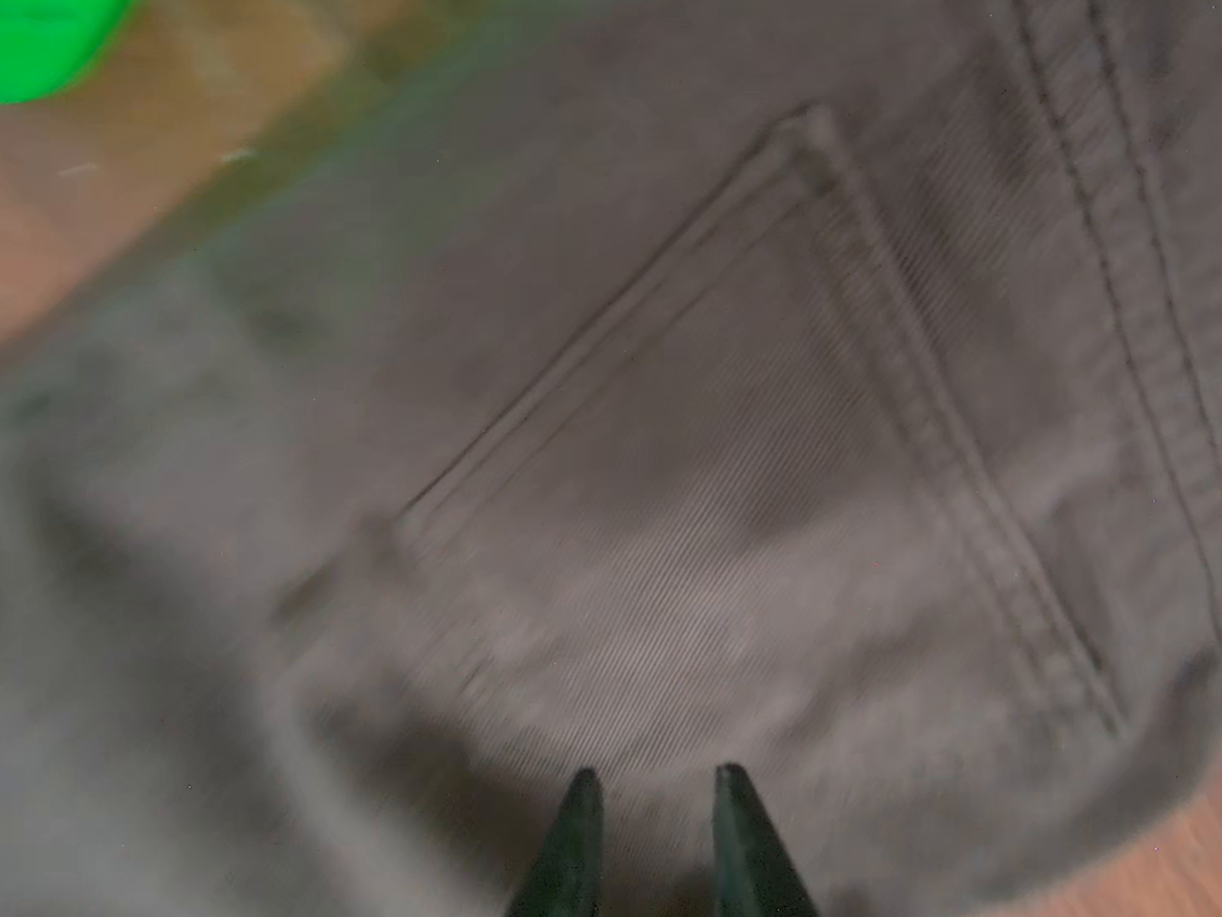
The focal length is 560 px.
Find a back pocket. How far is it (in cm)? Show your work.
Pixel: (721, 541)
Endpoints: (420, 681), (959, 422)
Apparent size = √((959 − 420)² + (681 − 422)²) = 598 px
Actual size ≈ 13.8 cm
Depth = focal length × actual size / apparent size = 560 × 13.8 / 598 = 12.9 cm
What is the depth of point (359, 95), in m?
0.12
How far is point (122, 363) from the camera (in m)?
0.13
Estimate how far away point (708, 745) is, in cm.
14.4
